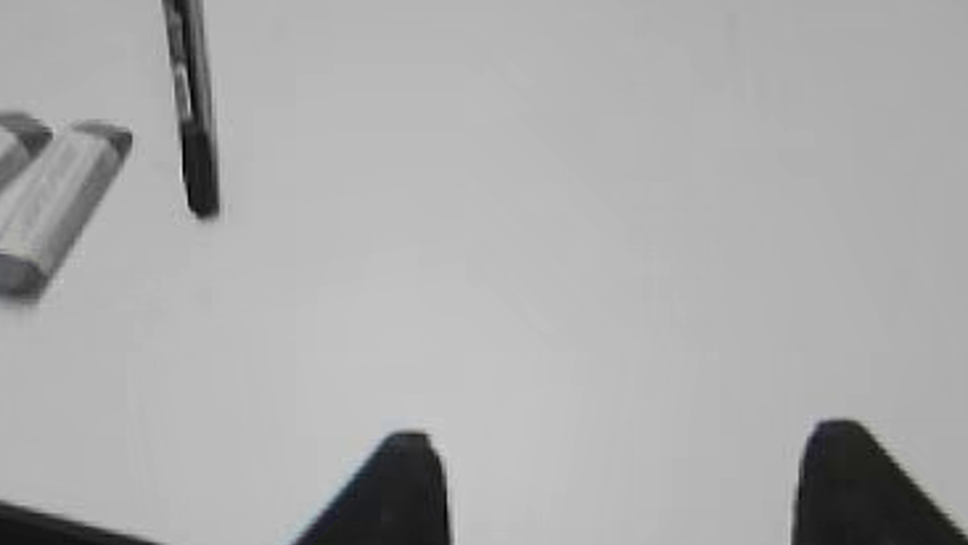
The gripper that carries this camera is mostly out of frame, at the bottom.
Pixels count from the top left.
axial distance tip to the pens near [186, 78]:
30.2cm.
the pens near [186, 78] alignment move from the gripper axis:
Left by 13.4cm, down by 4.4cm.
